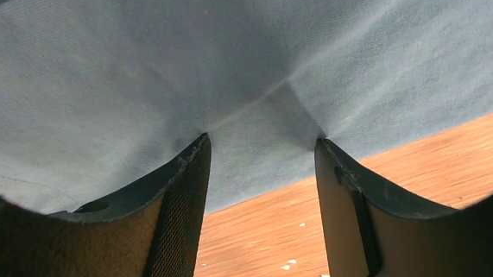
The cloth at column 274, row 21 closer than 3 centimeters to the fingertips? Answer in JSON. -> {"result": false}
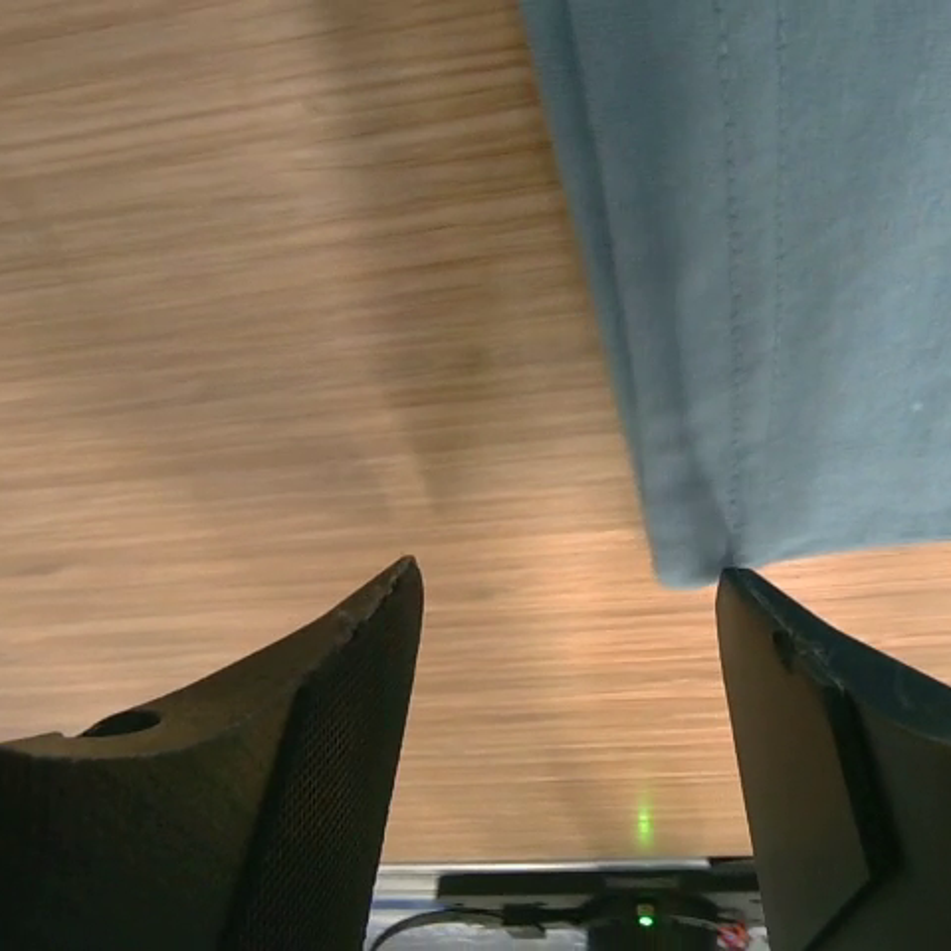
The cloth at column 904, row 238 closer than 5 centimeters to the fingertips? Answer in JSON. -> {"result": false}
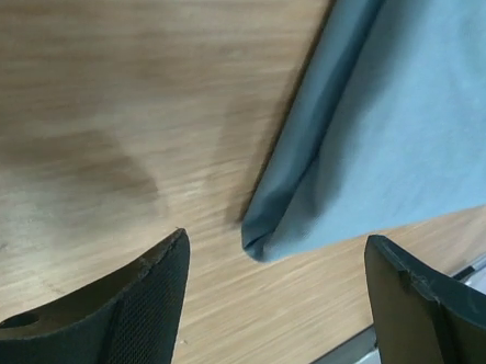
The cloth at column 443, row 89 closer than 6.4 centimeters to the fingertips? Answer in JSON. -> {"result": false}
